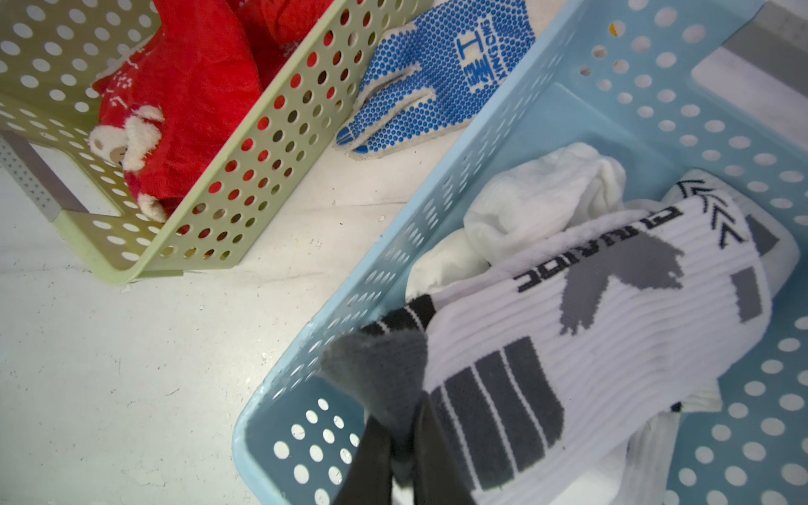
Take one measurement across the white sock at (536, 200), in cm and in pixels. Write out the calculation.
True size ≈ 9.3 cm
Opposite edges: (467, 232), (620, 164)
Size in the image = √((620 − 467)² + (232 − 164)²) = 167 px
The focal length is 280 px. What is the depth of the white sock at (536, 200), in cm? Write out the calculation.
Depth = focal length × true size ÷ size in the image = 280 × 9.3 ÷ 167 = 15.6 cm
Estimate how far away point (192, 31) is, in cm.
17.7
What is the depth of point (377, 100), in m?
0.212
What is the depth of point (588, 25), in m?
0.157
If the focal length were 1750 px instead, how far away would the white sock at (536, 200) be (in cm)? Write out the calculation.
Depth = focal length × true size ÷ size in the image = 1750 × 9.3 ÷ 167 = 97.5 cm
